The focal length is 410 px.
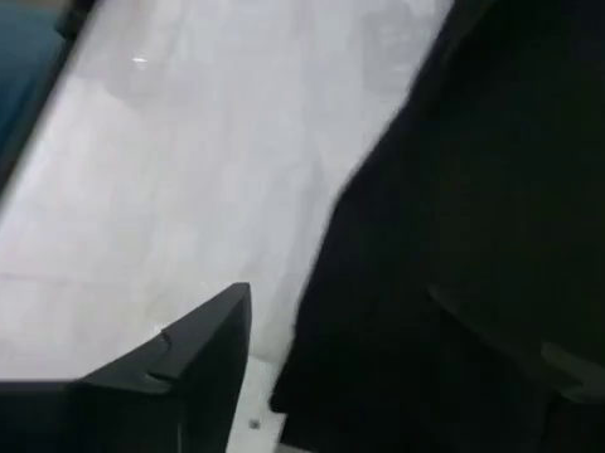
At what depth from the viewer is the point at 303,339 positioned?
126 mm

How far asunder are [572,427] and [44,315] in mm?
148

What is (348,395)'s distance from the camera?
0.398 ft

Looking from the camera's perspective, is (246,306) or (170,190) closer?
(246,306)

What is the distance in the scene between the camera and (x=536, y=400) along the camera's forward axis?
0.206ft

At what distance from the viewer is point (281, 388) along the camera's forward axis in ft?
0.41

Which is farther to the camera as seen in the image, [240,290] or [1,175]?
[1,175]

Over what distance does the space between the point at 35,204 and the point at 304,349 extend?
116mm

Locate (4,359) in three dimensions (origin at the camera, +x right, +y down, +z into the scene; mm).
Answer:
(-97, 43, 131)

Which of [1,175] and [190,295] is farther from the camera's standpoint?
[1,175]

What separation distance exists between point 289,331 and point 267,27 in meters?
0.13

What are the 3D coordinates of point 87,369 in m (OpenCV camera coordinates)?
(-0.068, 0.045, 0.127)

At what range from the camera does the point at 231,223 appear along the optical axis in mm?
142

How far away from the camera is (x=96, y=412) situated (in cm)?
3.7

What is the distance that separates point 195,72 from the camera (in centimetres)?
17.2

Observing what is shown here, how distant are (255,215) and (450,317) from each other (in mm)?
76

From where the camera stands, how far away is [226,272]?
13.5cm
